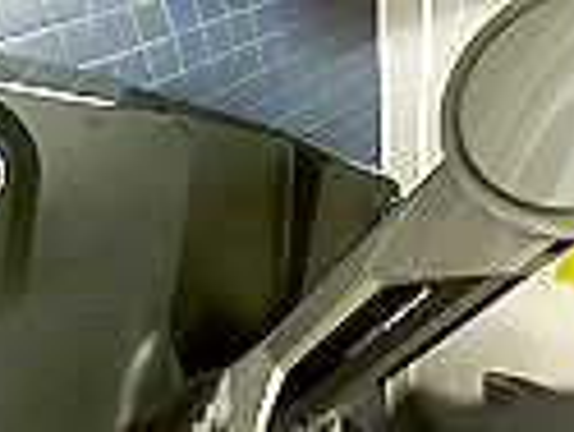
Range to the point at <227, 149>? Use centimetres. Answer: Approximately 44.3 centimetres.
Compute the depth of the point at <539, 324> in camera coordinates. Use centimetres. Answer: Estimated at 87.5 centimetres.
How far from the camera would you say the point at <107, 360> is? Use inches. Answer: Somewhere near 13.2 inches.
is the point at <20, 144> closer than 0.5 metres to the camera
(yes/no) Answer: yes
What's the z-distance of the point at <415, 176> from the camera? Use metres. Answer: About 1.073 metres.
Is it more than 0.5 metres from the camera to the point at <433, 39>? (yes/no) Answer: yes
